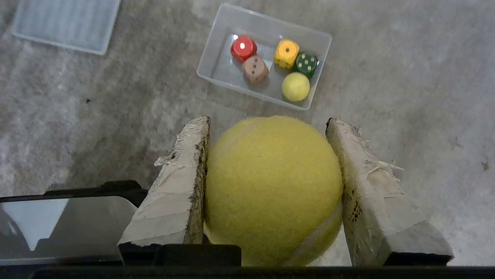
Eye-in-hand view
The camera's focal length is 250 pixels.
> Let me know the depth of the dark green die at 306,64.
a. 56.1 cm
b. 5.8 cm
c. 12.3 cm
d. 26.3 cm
a
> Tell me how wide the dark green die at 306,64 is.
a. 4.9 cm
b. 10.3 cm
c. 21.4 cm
a
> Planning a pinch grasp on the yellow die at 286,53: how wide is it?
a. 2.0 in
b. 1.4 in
a
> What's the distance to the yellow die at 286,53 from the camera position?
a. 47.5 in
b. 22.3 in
b
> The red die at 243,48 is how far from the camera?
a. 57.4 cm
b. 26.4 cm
a
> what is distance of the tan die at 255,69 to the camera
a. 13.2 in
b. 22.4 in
b
